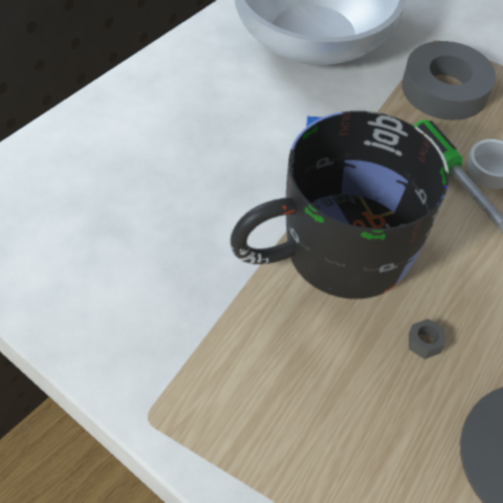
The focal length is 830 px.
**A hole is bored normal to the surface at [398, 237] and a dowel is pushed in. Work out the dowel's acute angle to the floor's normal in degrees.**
89 degrees

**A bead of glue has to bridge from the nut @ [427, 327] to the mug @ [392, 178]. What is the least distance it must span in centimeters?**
2.9 centimeters

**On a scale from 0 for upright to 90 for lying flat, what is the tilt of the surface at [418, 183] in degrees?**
4 degrees

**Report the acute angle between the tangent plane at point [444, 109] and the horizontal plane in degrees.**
90 degrees

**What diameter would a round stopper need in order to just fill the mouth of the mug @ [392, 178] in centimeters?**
8.8 centimeters

